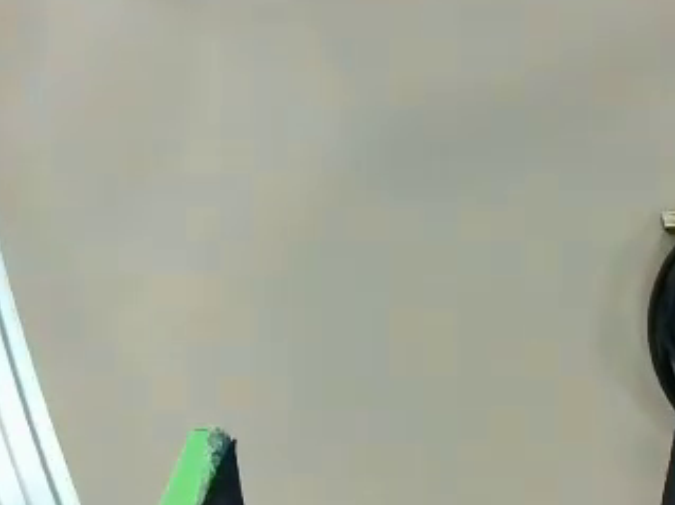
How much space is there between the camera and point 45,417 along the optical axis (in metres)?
0.581

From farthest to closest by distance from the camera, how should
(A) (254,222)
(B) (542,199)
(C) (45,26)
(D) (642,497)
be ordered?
(C) (45,26) → (A) (254,222) → (B) (542,199) → (D) (642,497)

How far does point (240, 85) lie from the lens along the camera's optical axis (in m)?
0.436

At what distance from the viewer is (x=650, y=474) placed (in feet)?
1.145

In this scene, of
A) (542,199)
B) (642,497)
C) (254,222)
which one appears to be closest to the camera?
(642,497)

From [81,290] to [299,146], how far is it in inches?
5.97

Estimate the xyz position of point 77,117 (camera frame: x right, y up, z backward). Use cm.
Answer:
(-16.3, 8.3, -45.6)

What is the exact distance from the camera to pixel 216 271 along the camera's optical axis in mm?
417

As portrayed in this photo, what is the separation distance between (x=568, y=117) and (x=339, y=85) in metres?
0.127

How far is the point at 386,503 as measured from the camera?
1.227 ft

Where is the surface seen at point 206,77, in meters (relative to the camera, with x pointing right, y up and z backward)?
(-0.078, 0.103, -0.441)

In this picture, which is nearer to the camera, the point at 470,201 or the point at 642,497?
the point at 642,497

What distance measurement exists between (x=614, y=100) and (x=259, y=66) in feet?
0.660

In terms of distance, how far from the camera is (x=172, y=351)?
0.413 m

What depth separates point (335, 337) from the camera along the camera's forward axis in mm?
396

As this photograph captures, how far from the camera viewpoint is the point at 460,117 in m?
0.405

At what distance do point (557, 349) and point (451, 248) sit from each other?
2.96 inches

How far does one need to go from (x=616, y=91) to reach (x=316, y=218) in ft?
0.578

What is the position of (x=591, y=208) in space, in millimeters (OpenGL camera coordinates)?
(130, 23, -381)

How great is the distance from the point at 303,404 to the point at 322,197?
11.0cm

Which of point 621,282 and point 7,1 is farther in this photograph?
point 7,1

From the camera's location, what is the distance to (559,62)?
0.399 m

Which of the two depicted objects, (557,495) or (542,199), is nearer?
(557,495)
